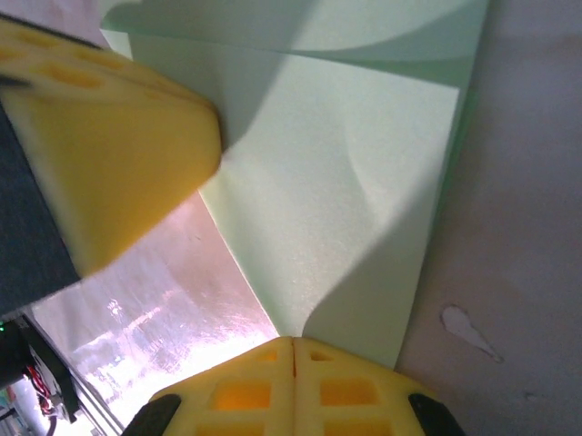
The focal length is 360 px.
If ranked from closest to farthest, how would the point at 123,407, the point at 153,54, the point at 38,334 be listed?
1. the point at 153,54
2. the point at 123,407
3. the point at 38,334

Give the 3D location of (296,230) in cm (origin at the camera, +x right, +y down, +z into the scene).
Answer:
(0.1, 0.2, 8.0)

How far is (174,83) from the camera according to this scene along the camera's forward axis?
0.285 feet

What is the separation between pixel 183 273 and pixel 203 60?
0.07m

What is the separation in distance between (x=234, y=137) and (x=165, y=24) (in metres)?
0.03

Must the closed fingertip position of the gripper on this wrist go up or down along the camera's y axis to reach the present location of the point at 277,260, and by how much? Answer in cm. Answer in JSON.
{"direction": "up", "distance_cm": 2.6}

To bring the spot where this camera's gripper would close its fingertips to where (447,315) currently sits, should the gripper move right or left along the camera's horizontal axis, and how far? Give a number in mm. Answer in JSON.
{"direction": "right", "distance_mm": 27}

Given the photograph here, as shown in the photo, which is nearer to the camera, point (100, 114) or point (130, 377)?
point (100, 114)

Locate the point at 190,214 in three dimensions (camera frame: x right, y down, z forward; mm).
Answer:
(-29, -2, 105)

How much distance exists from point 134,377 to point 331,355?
153 millimetres

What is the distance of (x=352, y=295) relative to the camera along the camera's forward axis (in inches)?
2.99

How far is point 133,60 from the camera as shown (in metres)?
0.10

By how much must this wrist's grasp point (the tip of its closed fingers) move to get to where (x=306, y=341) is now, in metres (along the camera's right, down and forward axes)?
(0.003, -0.006, -0.006)

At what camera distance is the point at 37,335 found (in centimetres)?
33.0

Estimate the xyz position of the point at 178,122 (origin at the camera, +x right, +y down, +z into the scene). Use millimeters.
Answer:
(-22, -20, 71)

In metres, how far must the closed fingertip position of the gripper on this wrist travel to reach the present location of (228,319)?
0.03

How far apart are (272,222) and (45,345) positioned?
13.45 inches

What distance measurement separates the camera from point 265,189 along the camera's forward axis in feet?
0.27

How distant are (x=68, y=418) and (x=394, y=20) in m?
0.41

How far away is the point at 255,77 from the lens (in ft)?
0.24

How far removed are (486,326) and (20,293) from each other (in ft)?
0.27

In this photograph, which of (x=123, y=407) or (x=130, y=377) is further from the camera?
(x=123, y=407)

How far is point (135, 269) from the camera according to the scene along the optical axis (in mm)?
143

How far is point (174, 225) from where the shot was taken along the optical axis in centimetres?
11.2

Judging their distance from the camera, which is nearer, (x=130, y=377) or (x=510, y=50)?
(x=510, y=50)

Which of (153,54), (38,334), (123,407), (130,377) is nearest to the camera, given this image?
(153,54)

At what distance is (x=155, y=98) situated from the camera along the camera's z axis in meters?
0.07
